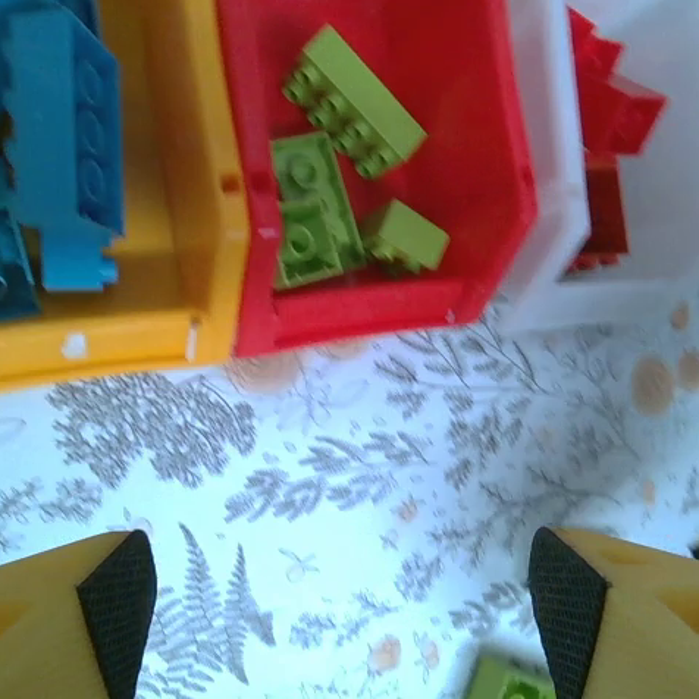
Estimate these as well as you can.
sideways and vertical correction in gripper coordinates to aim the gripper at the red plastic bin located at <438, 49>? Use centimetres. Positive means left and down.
-4.7, -8.1
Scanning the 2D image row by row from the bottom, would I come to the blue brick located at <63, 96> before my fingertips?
nope
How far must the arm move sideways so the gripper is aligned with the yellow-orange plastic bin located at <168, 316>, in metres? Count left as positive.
0.060
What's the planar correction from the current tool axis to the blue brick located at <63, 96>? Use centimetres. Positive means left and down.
8.2, -6.5
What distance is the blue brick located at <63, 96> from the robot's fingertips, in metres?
0.156
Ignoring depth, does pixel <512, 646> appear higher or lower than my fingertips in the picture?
lower
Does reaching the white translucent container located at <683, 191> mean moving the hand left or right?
right
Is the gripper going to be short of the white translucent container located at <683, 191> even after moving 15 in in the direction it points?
nope
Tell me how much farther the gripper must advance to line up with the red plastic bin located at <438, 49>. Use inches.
9.0
